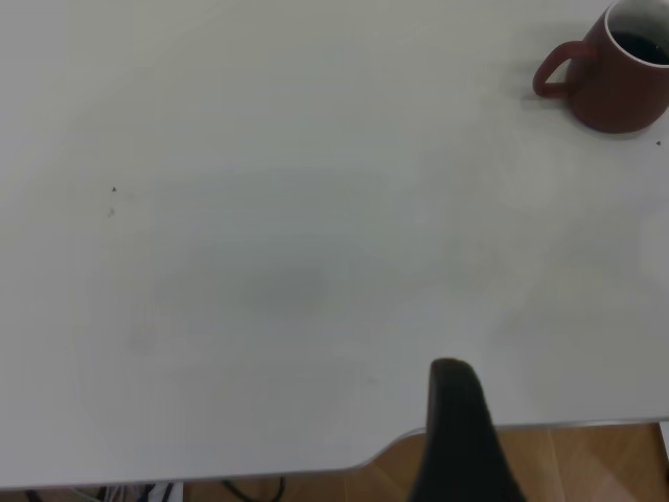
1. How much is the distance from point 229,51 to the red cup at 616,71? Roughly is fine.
344 mm
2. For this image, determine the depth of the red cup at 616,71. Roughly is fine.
523 mm
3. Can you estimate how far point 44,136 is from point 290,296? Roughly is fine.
263 mm
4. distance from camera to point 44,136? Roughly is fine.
563 mm
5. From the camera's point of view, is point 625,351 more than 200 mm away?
yes
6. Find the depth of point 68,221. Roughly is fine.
528 mm
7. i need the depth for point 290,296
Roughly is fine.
506 mm
